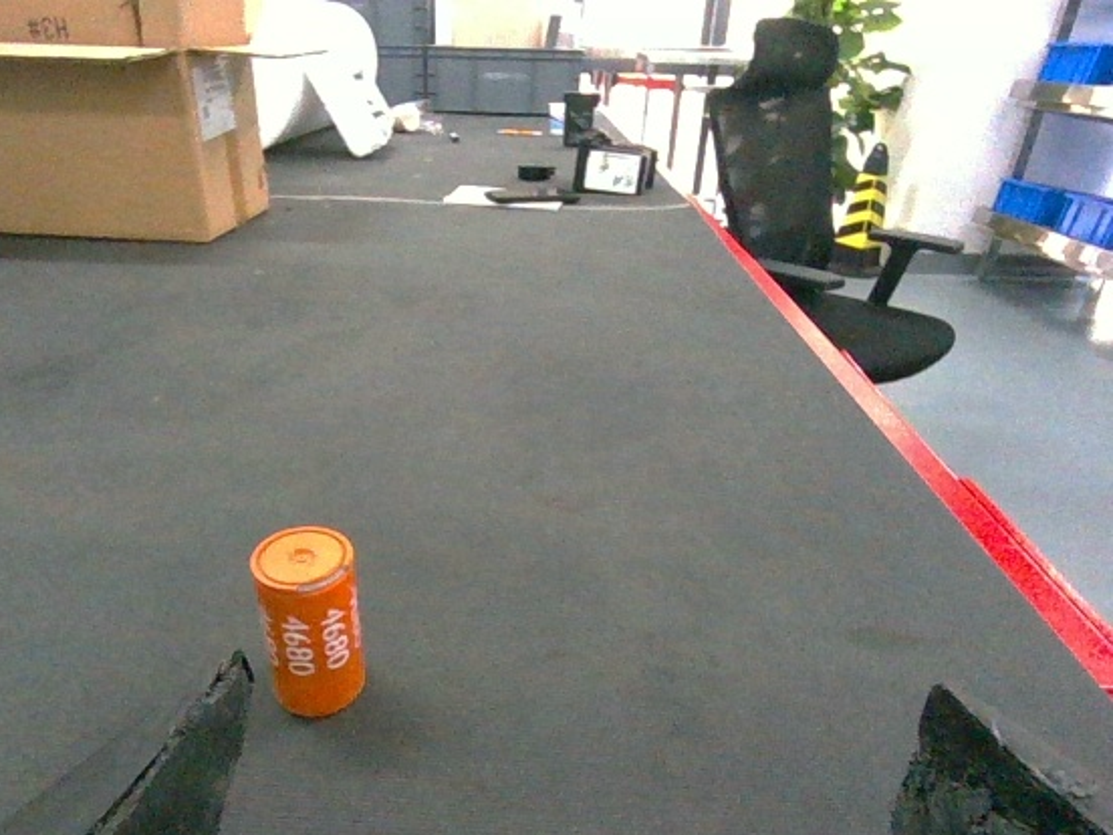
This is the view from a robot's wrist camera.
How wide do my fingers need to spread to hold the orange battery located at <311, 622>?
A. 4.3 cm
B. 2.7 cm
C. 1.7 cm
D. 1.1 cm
A. 4.3 cm
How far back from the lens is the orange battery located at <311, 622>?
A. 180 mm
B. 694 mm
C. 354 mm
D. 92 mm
C. 354 mm
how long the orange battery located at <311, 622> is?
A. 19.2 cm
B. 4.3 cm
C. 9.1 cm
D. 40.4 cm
C. 9.1 cm
